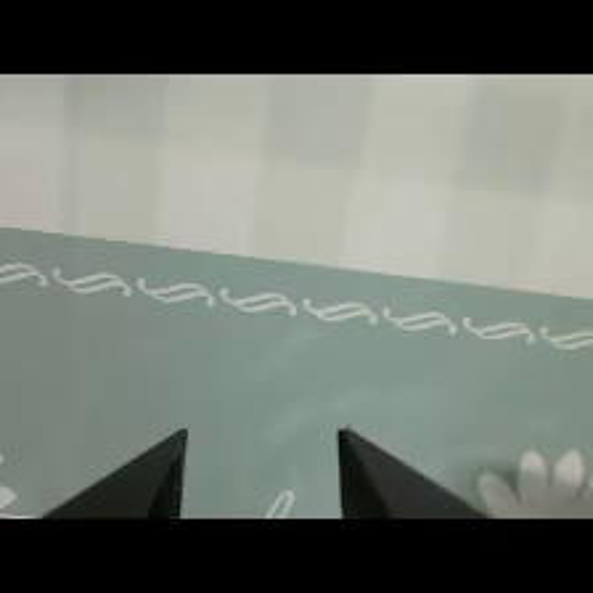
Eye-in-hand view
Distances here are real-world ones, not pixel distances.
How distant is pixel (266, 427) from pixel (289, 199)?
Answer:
0.105 meters
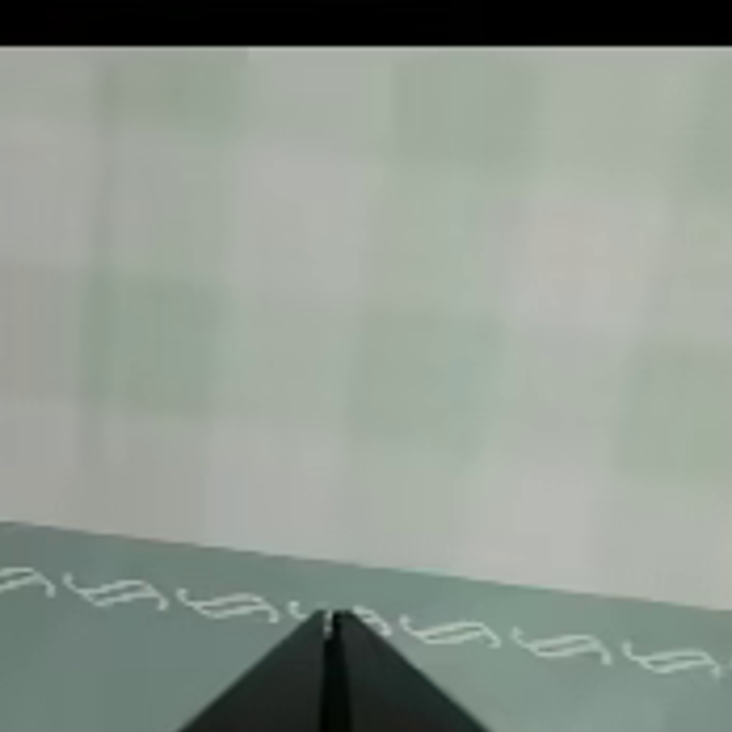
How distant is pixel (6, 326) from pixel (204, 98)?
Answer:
0.090 meters
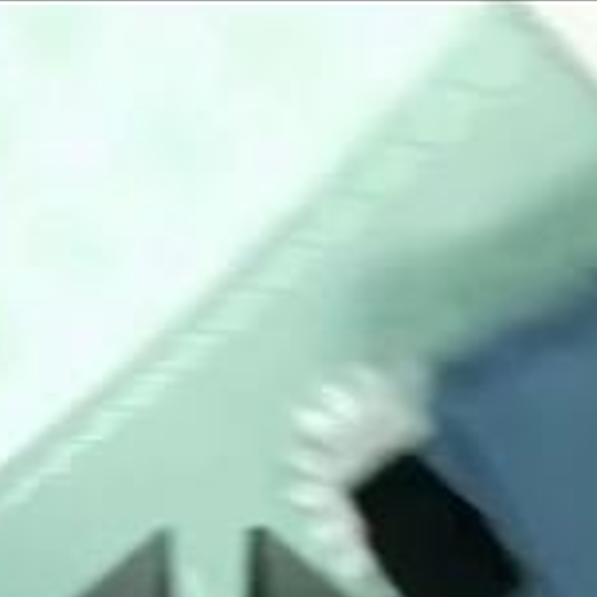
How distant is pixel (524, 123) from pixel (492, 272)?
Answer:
0.069 meters
